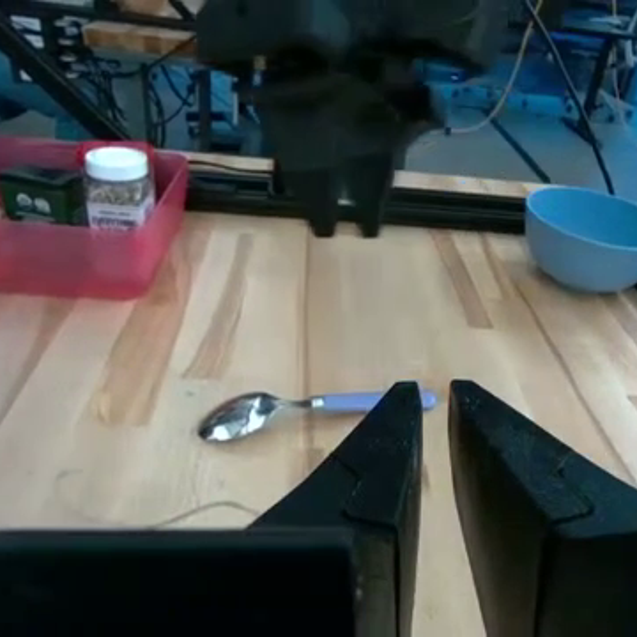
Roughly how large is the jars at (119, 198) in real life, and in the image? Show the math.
Physical span ≈ 6.3 cm
Edge pixels: (119, 147), (119, 227)
Span in the image = 227 - 147 = 80 px
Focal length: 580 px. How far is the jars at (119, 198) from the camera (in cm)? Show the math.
Depth = focal length * physical span / span in the image = 580 * 6.3 / 80 = 45.7 cm
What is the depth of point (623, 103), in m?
4.762
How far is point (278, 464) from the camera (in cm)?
35.4
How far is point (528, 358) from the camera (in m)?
0.483
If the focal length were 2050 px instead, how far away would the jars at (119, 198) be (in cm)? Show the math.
Depth = focal length * physical span / span in the image = 2050 * 6.3 / 80 = 161.4 cm
